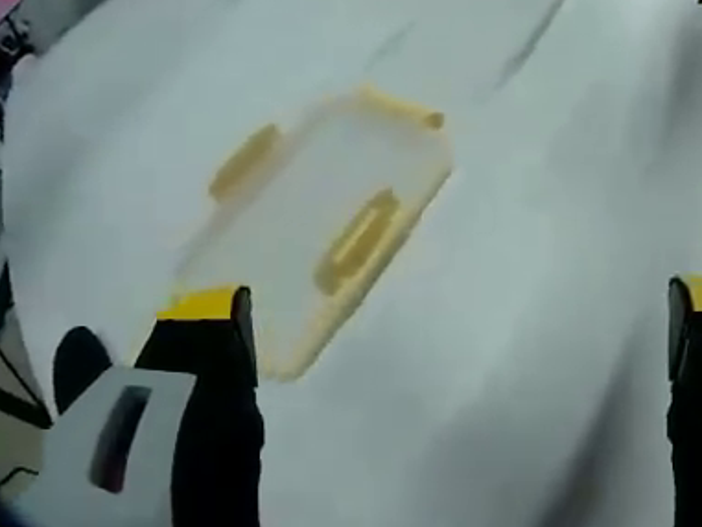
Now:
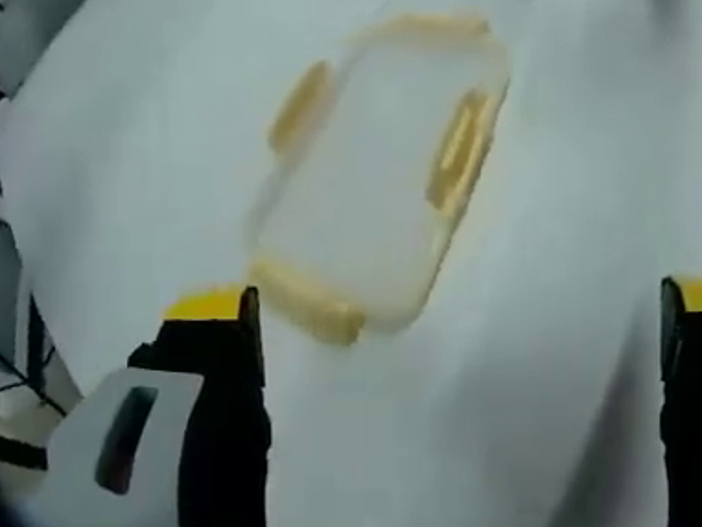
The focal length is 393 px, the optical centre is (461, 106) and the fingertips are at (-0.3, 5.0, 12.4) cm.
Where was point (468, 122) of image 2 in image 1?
[375, 221]
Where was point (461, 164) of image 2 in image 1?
[362, 256]
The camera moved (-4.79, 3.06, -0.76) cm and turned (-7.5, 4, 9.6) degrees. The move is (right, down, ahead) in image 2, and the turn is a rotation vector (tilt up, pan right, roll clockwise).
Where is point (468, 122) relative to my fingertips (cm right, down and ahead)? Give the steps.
Match in image 1: (375, 221)
Lens distortion: small
Corrected for the turn = (375, 221) rotated by (7.5, -4, -9.6) degrees = (365, 183)
Shift in x = 365 - 468 = -103 px
Pixels from centre = 365 - 461 = -96 px
Depth = (focal length * move right - pixels from centre * move ahead) / shift = (393 * (-4.79) - (-96) * (-0.76)) / (-103) = (-1882.47 - 72.96) / (-103) = -1955.43 / (-103) = 19.0 cm
Right of the camera = (x - centre x) * depth / focal length = (468 - 461) * 19.0 / 393 = 0.3 cm
Down from the camera = (y - centre y) * depth / focal length = (122 - 106) * 19.0 / 393 = 0.8 cm
Offset = (right, down, depth) - fingertips = (0.3, 0.8, 19.0) - (-0.3, 5.0, 12.4) = (0.6, -4.2, 6.6) cm
If I closed now, would that point be between the fingertips? no
